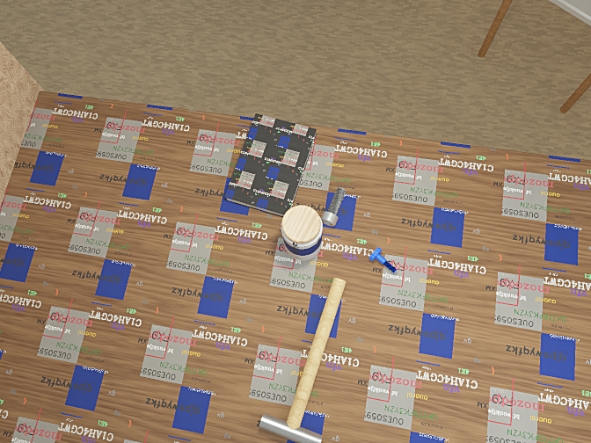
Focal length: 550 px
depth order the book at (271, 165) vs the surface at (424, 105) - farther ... The surface at (424, 105).
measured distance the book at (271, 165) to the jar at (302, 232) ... 21.8 cm.
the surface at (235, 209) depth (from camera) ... 110.6 cm.
